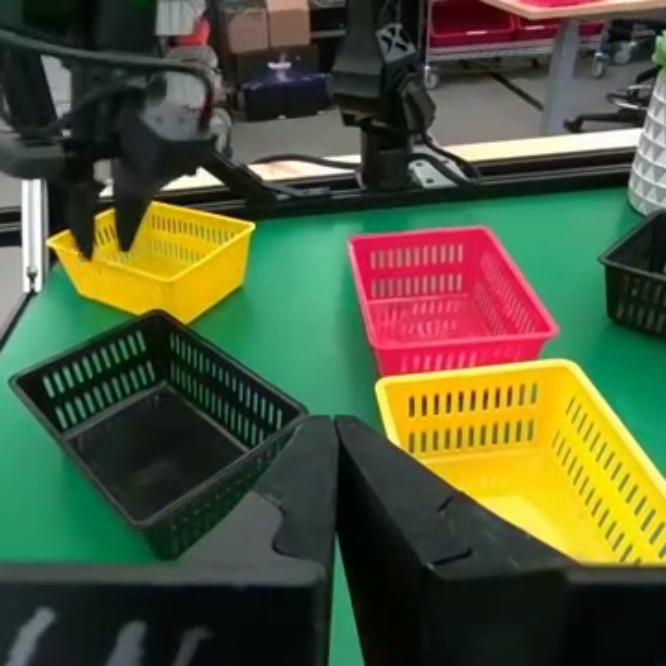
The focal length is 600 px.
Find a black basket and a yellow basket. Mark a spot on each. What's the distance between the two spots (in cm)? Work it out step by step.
Black basket: pixel (169, 422), depth ≈ 39.2 cm
Yellow basket: pixel (193, 276), depth ≈ 45.7 cm
Offset across the image ≈ 10.2 cm
Depth offset = 45.7 - 39.2 = 6.5 cm
Distance = √(offset across the image² + depth offset²) = √(10.2² + 6.5²) = 12.1 cm
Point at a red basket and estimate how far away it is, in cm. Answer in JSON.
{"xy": [452, 311], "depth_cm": 46.3}
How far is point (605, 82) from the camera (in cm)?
340.3
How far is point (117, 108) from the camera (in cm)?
38.8
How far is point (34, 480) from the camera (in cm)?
36.3
